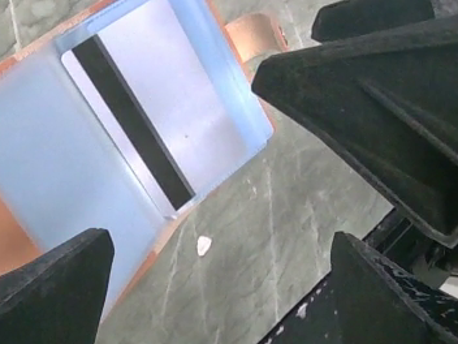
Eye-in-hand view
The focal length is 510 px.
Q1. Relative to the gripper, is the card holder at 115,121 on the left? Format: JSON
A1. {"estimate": true}

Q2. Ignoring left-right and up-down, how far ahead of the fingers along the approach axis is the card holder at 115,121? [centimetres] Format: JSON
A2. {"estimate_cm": 7.6}

